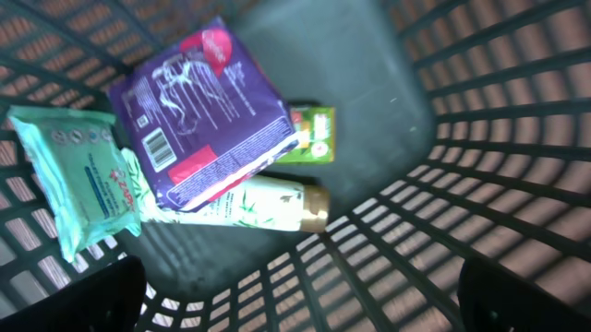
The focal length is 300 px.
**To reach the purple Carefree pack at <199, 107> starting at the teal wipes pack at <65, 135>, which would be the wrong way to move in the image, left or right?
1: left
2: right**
1

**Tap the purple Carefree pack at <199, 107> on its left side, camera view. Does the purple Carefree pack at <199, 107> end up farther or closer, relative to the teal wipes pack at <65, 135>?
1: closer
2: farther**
2

